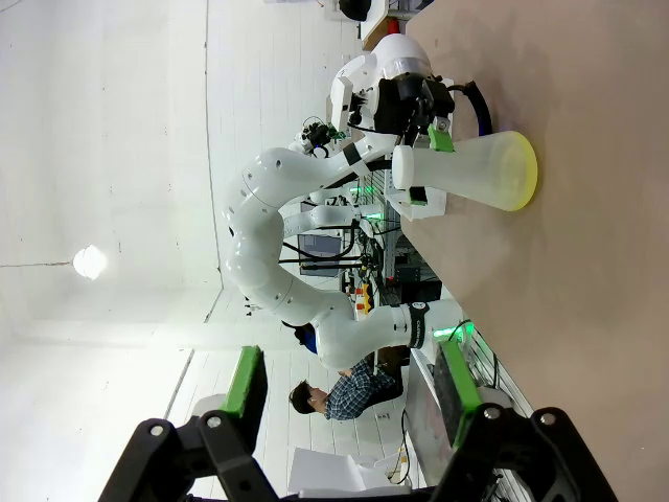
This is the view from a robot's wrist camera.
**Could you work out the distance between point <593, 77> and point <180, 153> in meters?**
4.30 m

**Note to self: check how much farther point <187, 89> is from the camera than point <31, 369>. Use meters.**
1.05 m

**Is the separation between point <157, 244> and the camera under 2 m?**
no

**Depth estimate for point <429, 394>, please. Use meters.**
1.09 m

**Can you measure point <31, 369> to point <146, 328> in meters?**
1.39 m

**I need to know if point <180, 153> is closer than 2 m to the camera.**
no

